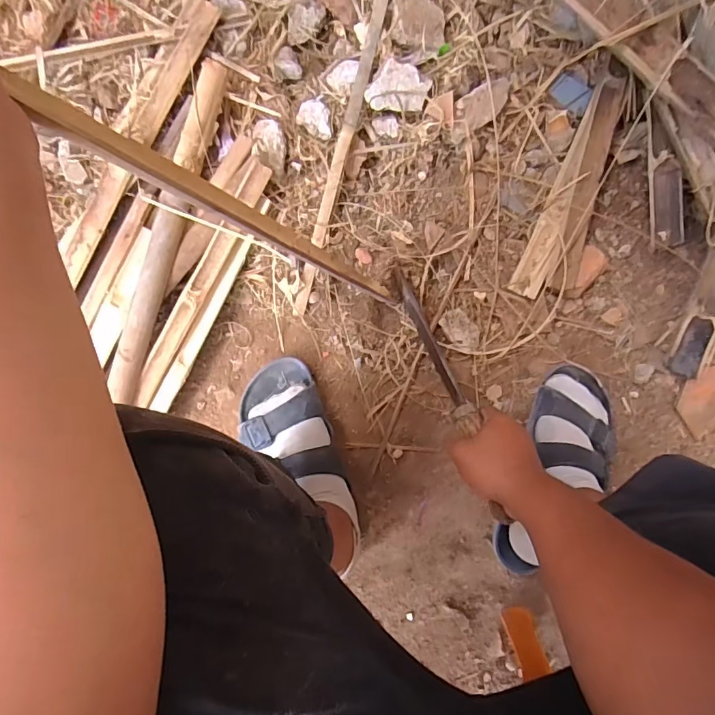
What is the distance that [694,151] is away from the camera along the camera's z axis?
0.586 m

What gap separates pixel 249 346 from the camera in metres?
0.644

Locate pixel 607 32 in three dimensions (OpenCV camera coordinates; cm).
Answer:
(28.2, -36.6, 54.3)

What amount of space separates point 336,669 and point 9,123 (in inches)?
11.79

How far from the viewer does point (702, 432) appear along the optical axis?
2.176 ft

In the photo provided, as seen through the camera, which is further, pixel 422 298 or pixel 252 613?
pixel 422 298

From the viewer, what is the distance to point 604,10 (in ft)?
1.818

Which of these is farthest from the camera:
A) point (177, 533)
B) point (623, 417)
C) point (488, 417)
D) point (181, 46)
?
point (623, 417)

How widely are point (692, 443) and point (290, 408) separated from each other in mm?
550

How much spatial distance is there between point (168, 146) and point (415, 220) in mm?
325

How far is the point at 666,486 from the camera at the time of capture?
17.79 inches

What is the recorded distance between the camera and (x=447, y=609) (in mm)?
641

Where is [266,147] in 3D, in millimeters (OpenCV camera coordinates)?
(-115, -265, 609)

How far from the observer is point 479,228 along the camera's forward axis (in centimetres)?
63.3

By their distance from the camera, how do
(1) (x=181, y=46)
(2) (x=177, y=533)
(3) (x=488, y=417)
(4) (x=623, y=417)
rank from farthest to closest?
(4) (x=623, y=417) > (1) (x=181, y=46) > (3) (x=488, y=417) > (2) (x=177, y=533)

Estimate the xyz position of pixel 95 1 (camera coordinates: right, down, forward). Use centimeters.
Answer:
(-34.1, -46.5, 62.9)

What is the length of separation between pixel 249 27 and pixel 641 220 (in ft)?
1.942

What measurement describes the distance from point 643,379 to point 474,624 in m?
0.400

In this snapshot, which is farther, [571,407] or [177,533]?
[571,407]

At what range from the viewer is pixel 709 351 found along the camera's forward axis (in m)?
0.639

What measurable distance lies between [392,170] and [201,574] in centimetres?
56.2

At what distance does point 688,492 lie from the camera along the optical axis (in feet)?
1.430

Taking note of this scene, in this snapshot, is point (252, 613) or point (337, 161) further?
point (337, 161)
